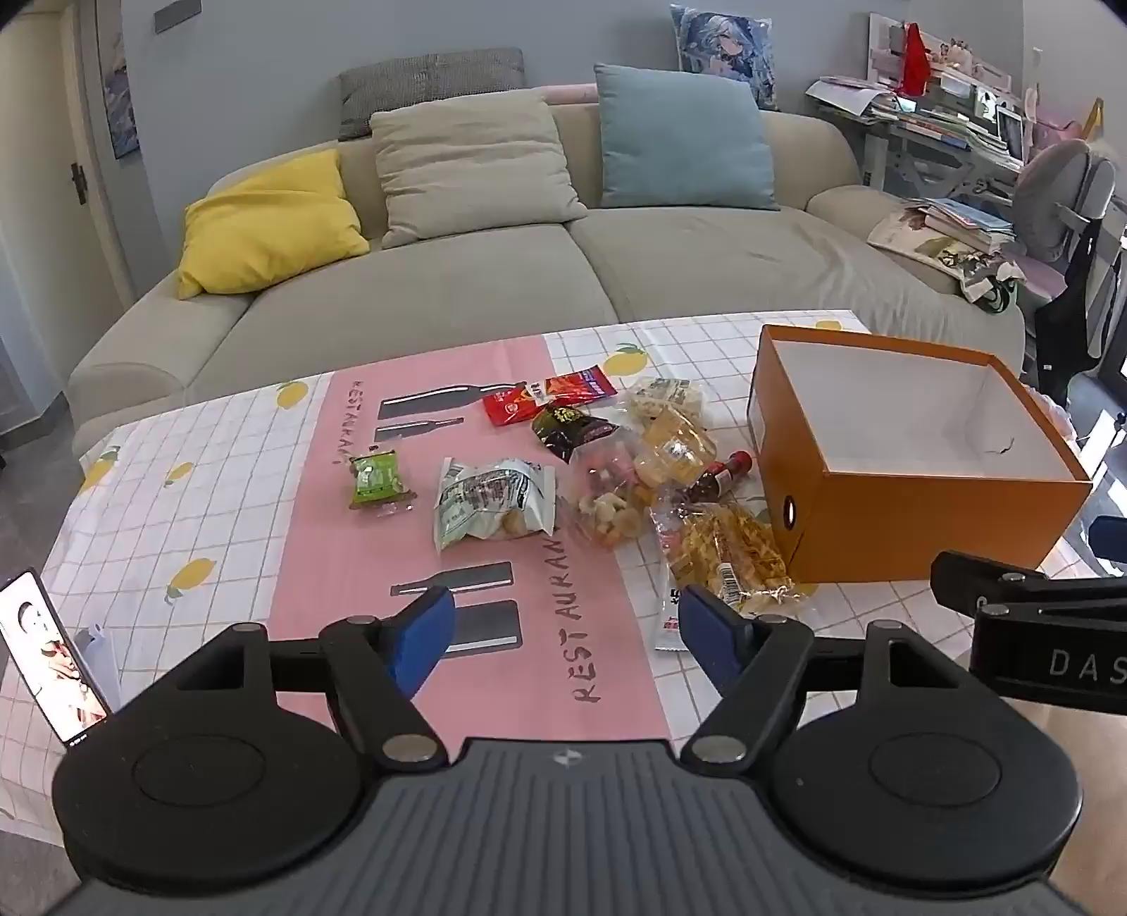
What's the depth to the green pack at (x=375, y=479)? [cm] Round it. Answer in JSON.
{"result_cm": 45}
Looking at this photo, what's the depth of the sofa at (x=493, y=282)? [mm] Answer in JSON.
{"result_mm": 819}
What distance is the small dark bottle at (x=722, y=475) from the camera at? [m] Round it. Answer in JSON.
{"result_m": 0.44}
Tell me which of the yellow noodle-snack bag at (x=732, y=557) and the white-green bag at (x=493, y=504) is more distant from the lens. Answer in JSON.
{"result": "white-green bag"}
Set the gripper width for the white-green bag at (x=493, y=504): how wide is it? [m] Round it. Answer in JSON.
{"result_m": 0.06}
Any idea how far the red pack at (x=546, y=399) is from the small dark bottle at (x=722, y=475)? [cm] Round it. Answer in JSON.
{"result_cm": 21}
